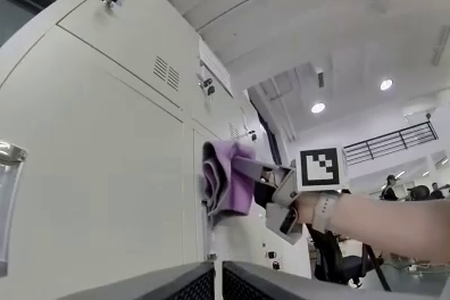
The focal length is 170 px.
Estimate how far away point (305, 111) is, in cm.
535.3
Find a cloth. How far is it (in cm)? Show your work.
Pixel: (228, 189)
Edges: (228, 142), (228, 214)
Apparent size = 214 - 142 = 72 px
Physical size ~ 13.0 cm
Depth = focal length * physical size / apparent size = 170 * 13.0 / 72 = 30.7 cm
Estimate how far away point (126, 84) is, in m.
0.229
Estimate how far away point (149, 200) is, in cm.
21.8
